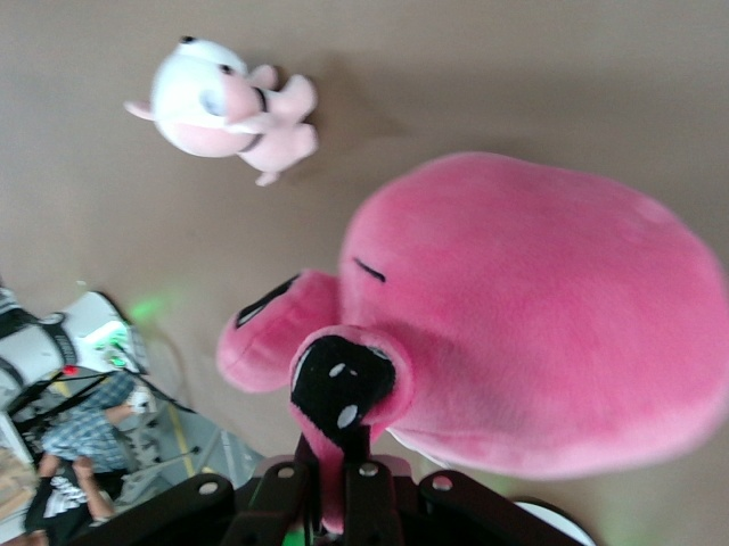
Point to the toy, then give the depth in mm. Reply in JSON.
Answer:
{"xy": [535, 319], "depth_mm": 164}

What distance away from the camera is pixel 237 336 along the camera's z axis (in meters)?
0.16

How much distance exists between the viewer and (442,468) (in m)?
0.62

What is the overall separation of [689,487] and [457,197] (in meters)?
0.51

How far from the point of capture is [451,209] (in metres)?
0.19

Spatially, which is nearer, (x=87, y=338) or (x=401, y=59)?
(x=401, y=59)

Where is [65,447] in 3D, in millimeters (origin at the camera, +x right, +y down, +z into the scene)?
(-1696, 973, 2453)

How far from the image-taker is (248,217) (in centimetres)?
68.0

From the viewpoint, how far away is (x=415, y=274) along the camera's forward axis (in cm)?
17.0

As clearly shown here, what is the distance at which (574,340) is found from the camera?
164 millimetres

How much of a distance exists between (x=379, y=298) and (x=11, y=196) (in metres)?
1.34

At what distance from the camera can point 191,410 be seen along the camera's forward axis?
3.585 ft

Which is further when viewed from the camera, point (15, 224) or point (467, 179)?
point (15, 224)

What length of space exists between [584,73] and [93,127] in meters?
0.81

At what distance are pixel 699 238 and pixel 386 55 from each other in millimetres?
345

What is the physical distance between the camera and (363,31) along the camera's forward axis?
462 mm

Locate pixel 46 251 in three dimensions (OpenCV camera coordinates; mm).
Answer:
(-852, -61, 1159)

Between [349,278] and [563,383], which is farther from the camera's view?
[349,278]
